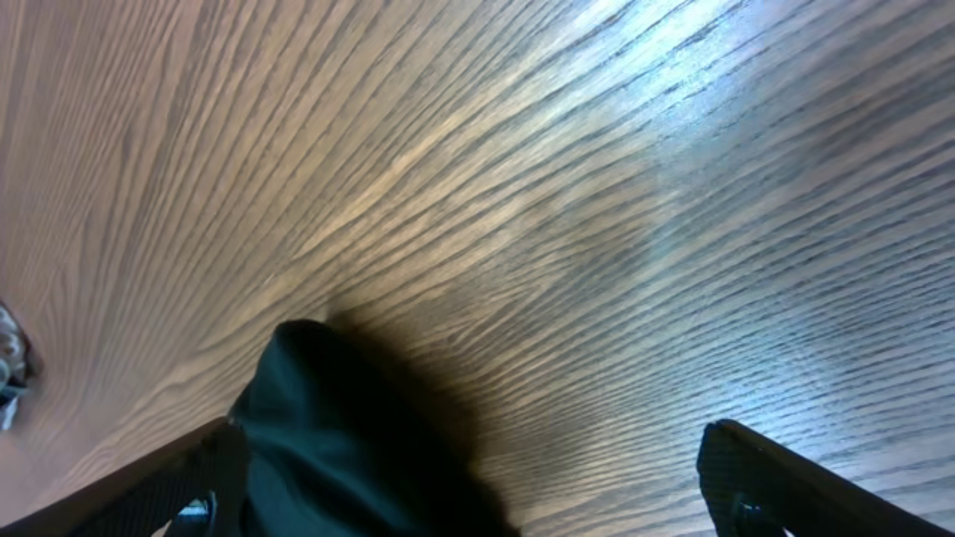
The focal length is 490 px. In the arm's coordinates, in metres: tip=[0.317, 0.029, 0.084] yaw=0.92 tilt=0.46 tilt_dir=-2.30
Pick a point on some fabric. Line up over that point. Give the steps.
Fabric: pixel (355, 475)
Where the gripper would land: (591, 273)
Error right in the image ~ -0.072 m
Error up in the image ~ -0.081 m
Image right, in the arm's axes = (cos(yaw), sin(yaw)) = (cos(0.92), sin(0.92)) = (0.606, 0.796)
Image up, in the arm's axes = (-sin(yaw), cos(yaw)) = (-0.796, 0.606)
Move = error right * image right + error up * image up = -0.072 * (0.606, 0.796) + (-0.081) * (-0.796, 0.606) = (0.021, -0.106) m
Goal = tip + move = (0.317, 0.029) + (0.021, -0.106) = (0.338, -0.077) m
Distance to move = sqrt(0.021**2 + (-0.106)**2) = 0.108 m
Lined up already (within 0.02 m)? 0.108 >= 0.02, so no
